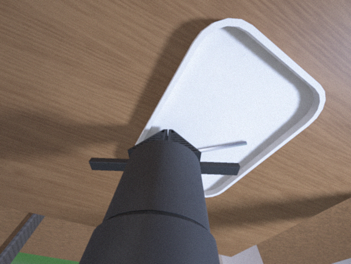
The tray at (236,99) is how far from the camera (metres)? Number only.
0.153
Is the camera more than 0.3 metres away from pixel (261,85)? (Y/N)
N
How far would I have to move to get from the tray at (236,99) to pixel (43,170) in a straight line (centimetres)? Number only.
28.9
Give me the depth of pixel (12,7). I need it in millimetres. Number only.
117
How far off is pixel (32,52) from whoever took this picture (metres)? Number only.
0.134
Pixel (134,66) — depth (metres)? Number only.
0.140
